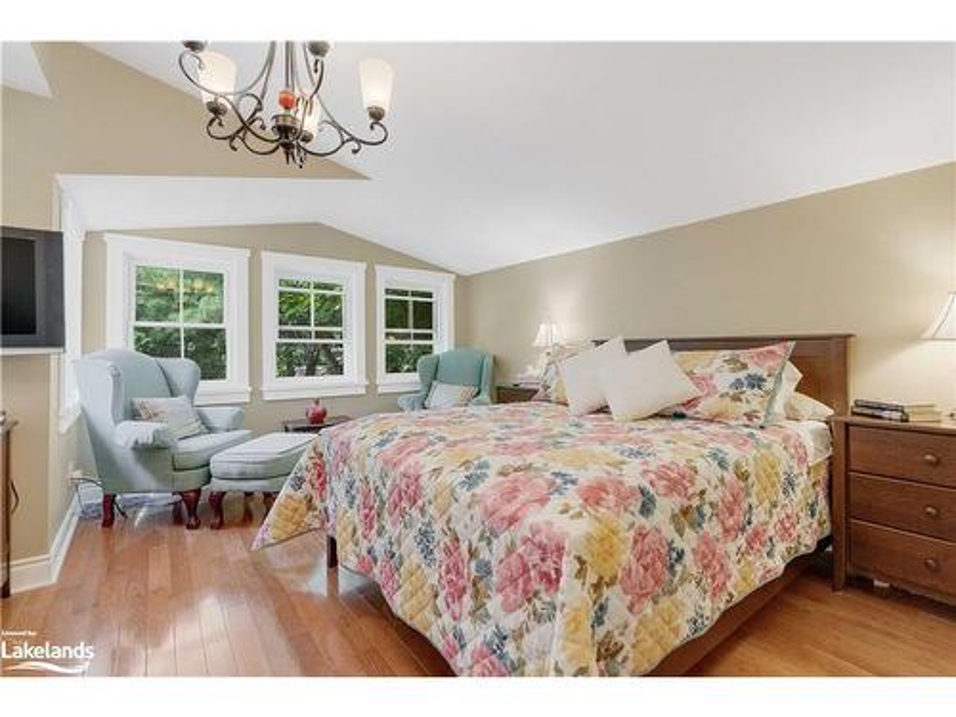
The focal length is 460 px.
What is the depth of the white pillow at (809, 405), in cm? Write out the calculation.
Edges: (787, 402), (827, 420)
True span ≈ 22.3 cm
Span in the image = √((827 − 787)² + (420 − 402)²) = 44 px
Depth = focal length × true span ÷ span in the image = 460 × 22.3 ÷ 44 = 233.1 cm
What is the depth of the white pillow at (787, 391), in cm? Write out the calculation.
Edges: (793, 364), (774, 422)
True span ≈ 29.8 cm
Span in the image = √((793 − 774)² + (422 − 364)²) = 61 px
Depth = focal length × true span ÷ span in the image = 460 × 29.8 ÷ 61 = 224.7 cm
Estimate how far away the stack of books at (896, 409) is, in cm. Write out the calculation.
Edges: (851, 408), (941, 415)
True span ≈ 38.1 cm
Span in the image = √((941 − 851)² + (415 − 408)²) = 90 px
Depth = focal length × true span ÷ span in the image = 460 × 38.1 ÷ 90 = 194.7 cm
